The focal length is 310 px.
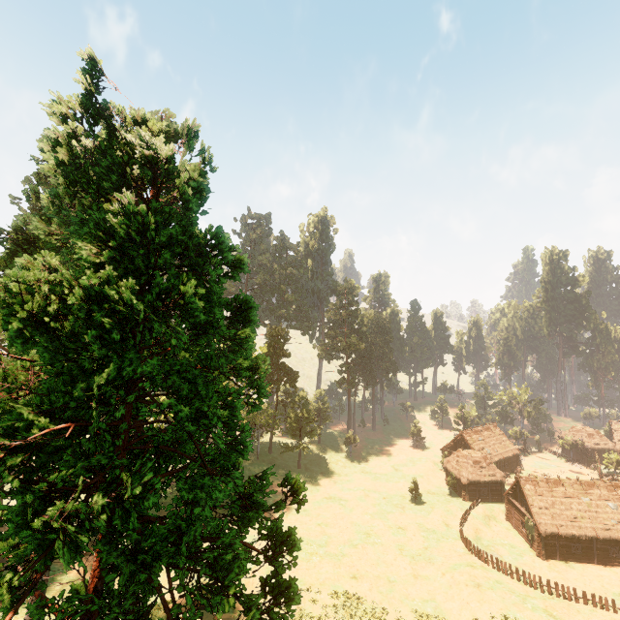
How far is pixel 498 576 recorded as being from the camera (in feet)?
101

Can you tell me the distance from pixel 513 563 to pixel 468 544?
235 inches

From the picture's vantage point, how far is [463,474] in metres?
48.7

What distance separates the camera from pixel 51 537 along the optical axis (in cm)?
580

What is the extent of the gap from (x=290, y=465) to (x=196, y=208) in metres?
57.6

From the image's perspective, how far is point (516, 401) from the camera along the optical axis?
79.6 m

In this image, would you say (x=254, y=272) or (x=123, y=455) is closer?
(x=123, y=455)

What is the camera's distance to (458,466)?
5088 cm

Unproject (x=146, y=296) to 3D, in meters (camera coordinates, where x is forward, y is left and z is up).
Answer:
(7.85, 4.13, 0.33)

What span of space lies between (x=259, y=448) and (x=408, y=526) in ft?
88.7

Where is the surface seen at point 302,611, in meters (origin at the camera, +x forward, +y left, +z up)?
(26.94, 0.63, -26.22)

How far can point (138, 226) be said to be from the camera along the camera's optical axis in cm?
774

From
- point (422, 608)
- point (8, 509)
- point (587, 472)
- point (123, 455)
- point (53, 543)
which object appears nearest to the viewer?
point (8, 509)

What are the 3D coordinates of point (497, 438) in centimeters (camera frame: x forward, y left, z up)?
(6159, -3724, -2550)

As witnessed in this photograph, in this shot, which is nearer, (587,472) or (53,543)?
(53,543)

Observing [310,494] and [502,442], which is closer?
[310,494]

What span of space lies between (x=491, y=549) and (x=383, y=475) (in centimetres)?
2005

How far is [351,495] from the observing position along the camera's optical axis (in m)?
48.9

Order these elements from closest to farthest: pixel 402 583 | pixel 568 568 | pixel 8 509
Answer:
pixel 8 509, pixel 402 583, pixel 568 568

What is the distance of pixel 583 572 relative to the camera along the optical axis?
35.0 meters

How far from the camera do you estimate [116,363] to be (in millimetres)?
7016

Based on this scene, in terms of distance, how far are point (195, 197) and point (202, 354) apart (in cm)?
474

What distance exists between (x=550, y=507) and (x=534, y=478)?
3.42 metres
